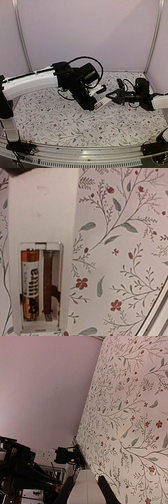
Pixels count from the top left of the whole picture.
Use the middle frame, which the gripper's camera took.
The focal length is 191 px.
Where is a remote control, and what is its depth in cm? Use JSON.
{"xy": [43, 211], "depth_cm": 8.9}
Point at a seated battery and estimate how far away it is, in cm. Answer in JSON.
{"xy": [30, 286], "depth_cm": 10.6}
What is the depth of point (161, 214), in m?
0.29
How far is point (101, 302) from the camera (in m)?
0.28
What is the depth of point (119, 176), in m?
0.28
